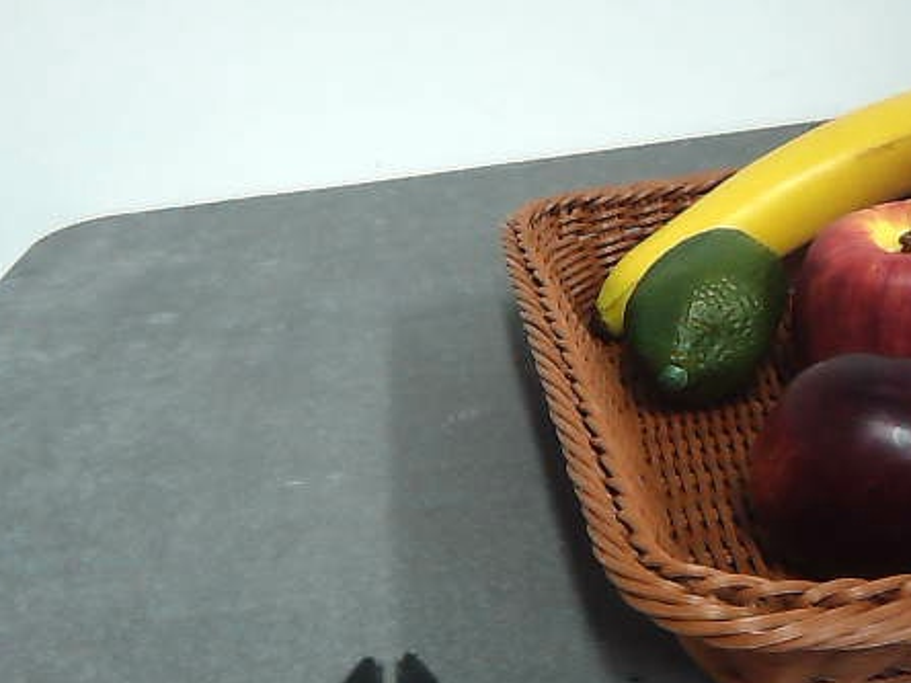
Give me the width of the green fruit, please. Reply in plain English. 5.3 centimetres, roughly.
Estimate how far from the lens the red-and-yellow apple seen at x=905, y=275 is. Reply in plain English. About 30.1 centimetres.
